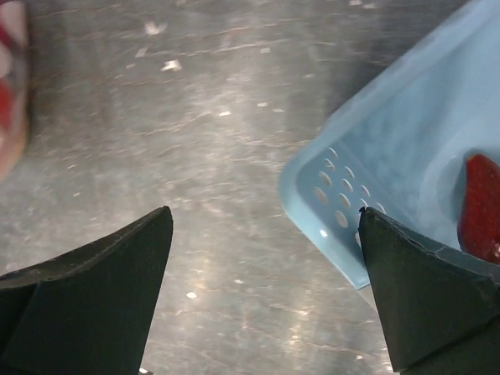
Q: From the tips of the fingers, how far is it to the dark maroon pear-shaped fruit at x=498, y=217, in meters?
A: 0.119 meters.
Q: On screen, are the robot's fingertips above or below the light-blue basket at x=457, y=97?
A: Below.
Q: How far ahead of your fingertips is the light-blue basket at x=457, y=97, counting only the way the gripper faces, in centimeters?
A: 6.2 centimeters.
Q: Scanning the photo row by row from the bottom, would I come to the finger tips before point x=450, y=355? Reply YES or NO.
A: NO.
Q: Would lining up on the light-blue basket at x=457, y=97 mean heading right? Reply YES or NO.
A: YES.
